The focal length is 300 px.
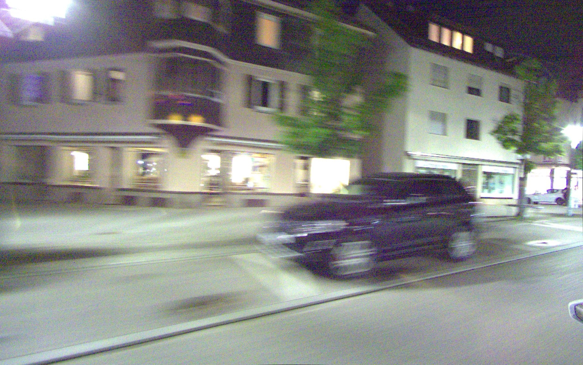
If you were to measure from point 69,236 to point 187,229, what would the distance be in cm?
236

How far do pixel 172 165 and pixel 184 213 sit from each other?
3.76 metres

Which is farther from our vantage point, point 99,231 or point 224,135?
point 224,135

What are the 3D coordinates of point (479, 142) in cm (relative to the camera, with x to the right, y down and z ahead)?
(1309, -283, 2112)

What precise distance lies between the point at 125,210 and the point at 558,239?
527 inches

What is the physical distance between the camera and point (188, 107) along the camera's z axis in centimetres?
1208

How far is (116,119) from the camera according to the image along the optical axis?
1359cm

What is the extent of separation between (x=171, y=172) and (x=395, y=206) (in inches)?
417

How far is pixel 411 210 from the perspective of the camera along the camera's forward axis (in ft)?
17.0

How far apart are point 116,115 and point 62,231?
28.3 feet

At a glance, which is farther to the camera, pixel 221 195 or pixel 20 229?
pixel 221 195

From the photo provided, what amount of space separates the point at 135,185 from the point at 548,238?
1525 centimetres

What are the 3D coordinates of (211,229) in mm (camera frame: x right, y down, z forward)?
(-2090, 1092, 7577)

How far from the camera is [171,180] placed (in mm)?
12974

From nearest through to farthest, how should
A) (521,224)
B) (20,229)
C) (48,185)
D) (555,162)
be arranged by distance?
(20,229)
(521,224)
(48,185)
(555,162)

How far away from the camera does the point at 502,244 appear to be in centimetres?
747

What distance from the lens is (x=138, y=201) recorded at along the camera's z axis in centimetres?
1326

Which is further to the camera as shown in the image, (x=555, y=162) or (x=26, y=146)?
(x=555, y=162)

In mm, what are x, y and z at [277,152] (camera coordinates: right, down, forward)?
(-788, -1518, 14687)

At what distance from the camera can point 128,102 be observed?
13447 millimetres

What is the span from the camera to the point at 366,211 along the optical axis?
4839 millimetres

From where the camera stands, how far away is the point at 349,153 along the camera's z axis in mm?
7827

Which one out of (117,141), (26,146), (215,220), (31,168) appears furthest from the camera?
(26,146)
